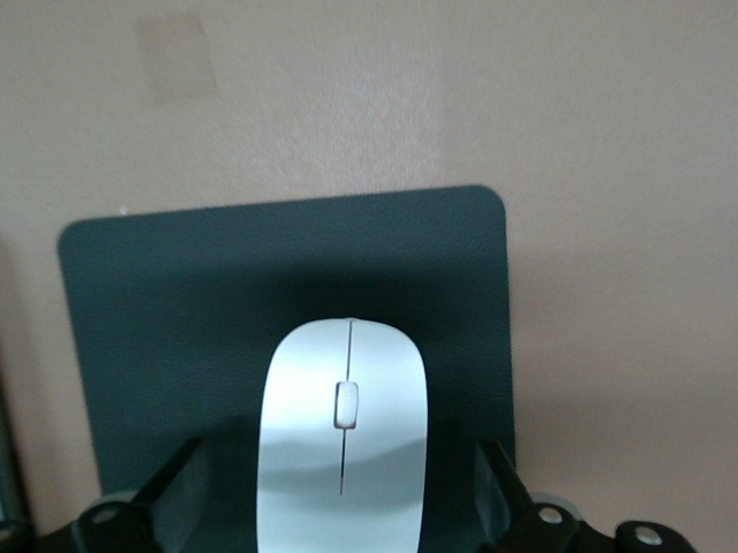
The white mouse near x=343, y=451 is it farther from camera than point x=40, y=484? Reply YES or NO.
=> NO
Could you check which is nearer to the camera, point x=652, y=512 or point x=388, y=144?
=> Point x=388, y=144
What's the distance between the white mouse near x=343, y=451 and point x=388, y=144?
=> Approx. 10.6 centimeters
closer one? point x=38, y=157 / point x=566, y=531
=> Point x=566, y=531
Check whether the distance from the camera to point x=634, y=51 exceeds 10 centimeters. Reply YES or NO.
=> YES
